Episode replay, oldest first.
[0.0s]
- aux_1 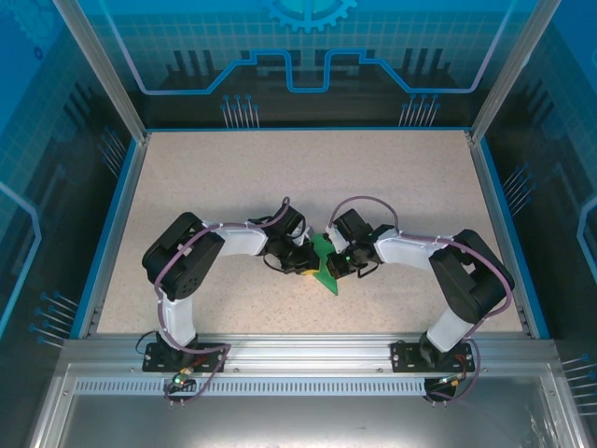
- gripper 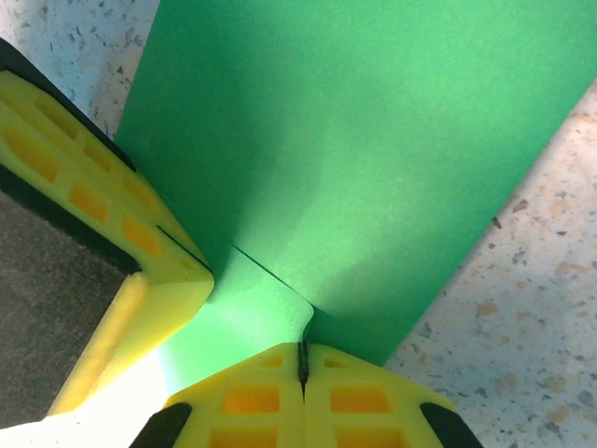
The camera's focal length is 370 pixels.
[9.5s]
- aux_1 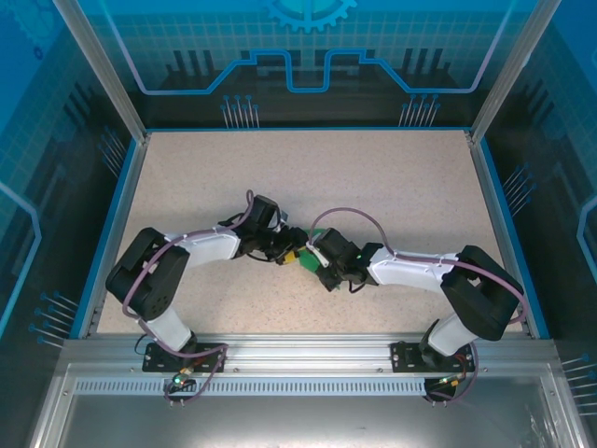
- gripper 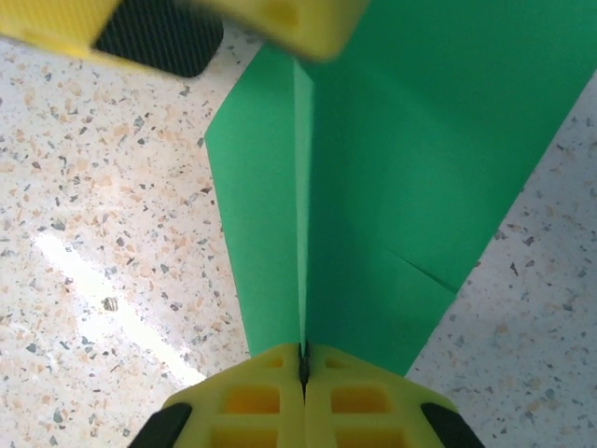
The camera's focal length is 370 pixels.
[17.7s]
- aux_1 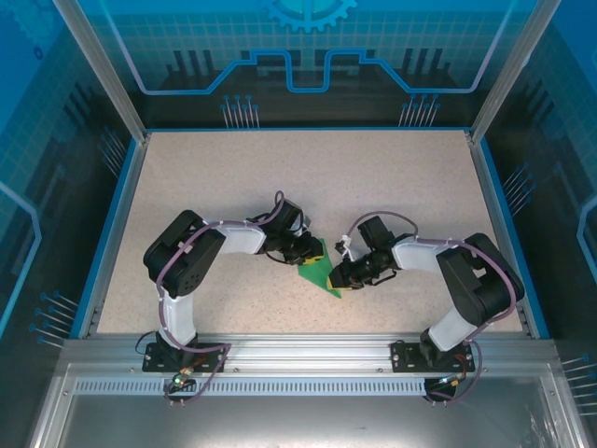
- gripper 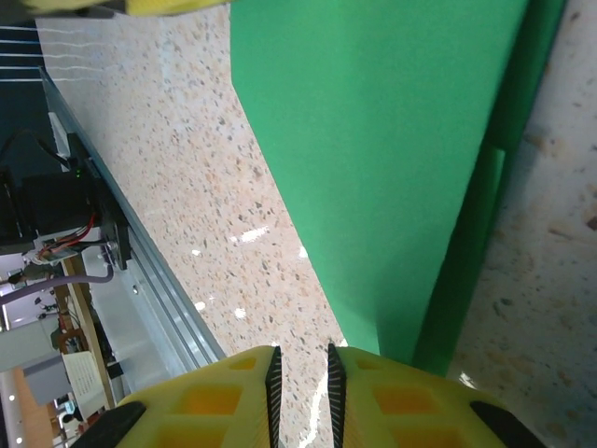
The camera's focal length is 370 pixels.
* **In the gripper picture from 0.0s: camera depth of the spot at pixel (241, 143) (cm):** 9
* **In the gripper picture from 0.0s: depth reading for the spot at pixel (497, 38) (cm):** 7
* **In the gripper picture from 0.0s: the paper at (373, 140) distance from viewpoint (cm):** 8
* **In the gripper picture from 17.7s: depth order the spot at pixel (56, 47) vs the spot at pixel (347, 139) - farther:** spot at pixel (56, 47)
